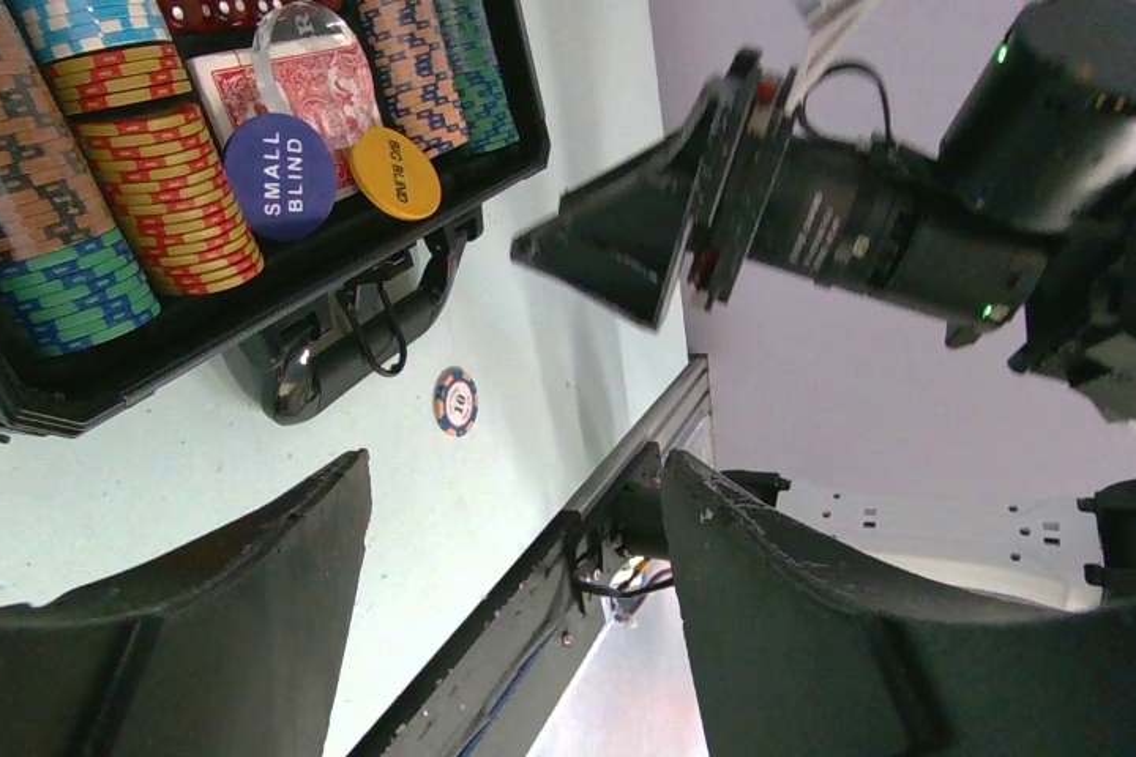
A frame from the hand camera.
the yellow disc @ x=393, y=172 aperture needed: 44 millimetres.
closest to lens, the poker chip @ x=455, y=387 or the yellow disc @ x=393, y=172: The yellow disc.
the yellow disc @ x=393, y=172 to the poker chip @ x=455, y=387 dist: 148 millimetres.
